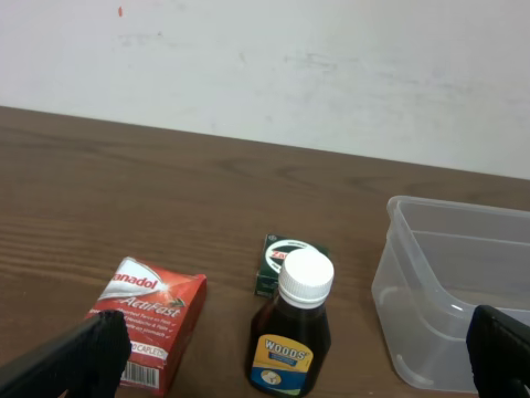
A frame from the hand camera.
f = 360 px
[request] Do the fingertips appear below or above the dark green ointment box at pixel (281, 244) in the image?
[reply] Below.
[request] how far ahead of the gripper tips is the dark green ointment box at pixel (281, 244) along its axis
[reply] 21.9 centimetres.
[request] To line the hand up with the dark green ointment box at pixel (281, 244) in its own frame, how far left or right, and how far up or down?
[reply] 0.9 centimetres to the left, then 11.8 centimetres down.
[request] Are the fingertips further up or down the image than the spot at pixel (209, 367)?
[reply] Up.
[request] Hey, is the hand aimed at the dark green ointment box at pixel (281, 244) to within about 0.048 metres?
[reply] No.
